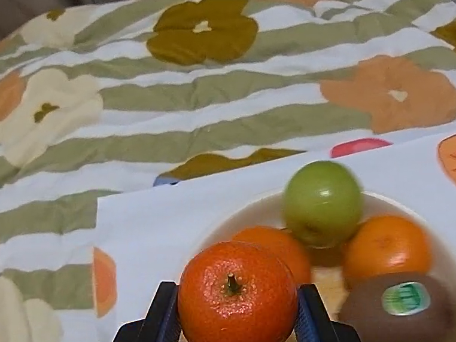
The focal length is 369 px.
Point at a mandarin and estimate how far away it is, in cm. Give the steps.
Pixel: (238, 303)
Endpoints: (177, 302), (297, 302)
Span in the image = 297 − 177 = 120 px
Actual span ≈ 3.5 cm
Depth = focal length × actual span ÷ span in the image = 369 × 3.5 ÷ 120 = 10.8 cm
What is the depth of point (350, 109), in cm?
60.8
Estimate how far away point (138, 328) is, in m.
0.094
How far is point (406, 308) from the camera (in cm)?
16.2
